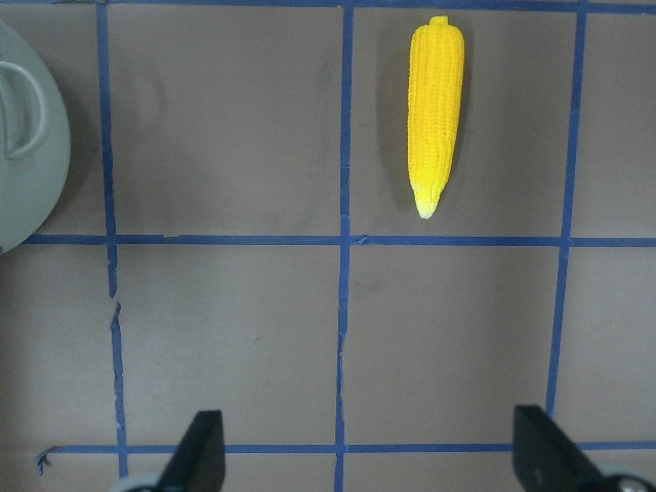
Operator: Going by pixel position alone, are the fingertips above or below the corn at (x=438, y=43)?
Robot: below
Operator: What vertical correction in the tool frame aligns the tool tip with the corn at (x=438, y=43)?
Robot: up: 21.6 centimeters
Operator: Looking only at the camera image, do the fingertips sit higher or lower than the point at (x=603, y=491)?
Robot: higher
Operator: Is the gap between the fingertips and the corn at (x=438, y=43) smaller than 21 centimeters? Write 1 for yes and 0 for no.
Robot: 0
